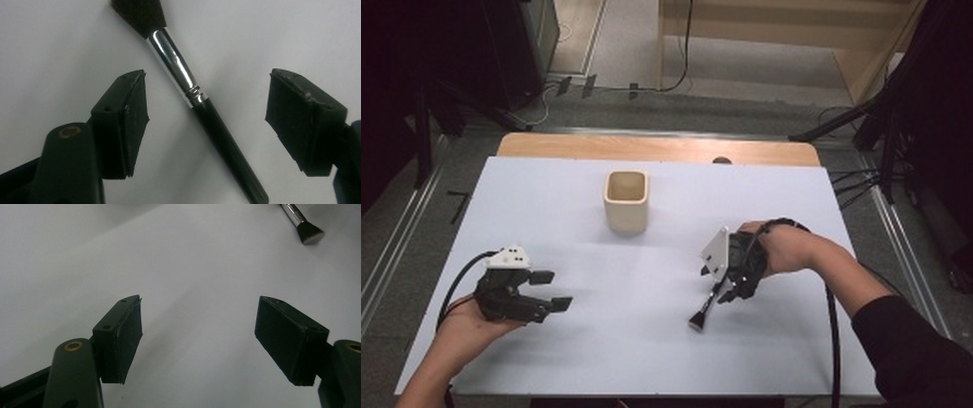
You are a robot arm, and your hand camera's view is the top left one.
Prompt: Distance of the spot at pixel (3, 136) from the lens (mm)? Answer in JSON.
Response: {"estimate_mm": 137}

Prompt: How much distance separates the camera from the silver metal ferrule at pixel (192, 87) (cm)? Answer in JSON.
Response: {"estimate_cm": 13.1}

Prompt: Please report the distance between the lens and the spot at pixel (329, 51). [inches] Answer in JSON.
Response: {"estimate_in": 5.5}

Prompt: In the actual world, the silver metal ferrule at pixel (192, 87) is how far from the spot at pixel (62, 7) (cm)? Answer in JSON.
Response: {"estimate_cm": 8.5}

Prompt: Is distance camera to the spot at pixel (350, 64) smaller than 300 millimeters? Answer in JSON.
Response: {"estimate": true}

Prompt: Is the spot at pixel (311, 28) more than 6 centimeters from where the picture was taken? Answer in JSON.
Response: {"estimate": true}

